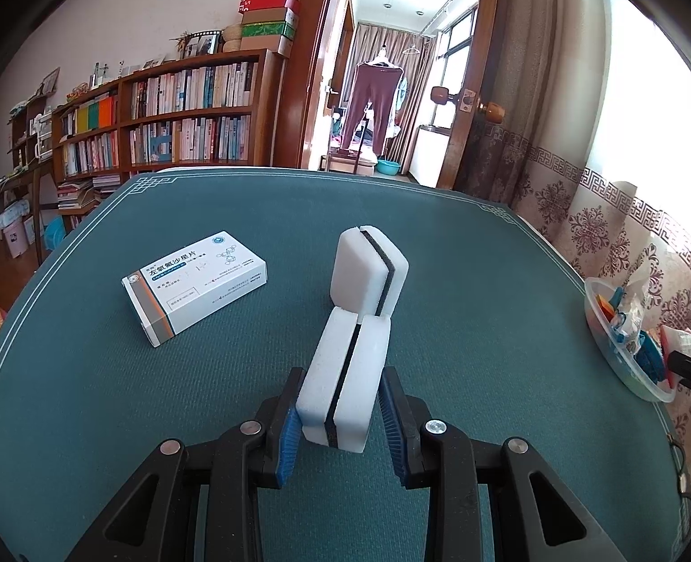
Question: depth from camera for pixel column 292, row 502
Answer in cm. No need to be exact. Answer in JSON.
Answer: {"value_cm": 10}

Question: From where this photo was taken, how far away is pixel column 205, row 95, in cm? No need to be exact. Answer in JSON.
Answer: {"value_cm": 92}

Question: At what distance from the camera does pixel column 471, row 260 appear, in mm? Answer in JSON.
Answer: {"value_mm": 304}

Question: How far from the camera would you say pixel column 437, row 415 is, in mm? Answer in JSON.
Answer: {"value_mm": 147}

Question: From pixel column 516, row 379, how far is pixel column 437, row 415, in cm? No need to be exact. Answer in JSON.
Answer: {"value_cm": 8}

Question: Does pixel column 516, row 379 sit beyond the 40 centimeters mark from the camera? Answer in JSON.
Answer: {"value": false}

